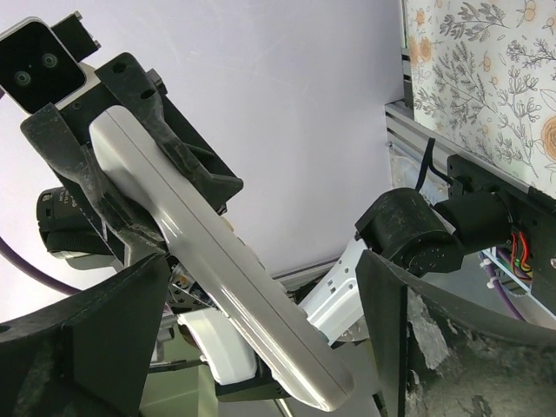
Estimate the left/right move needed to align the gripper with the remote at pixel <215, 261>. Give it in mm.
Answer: Left 16 mm.
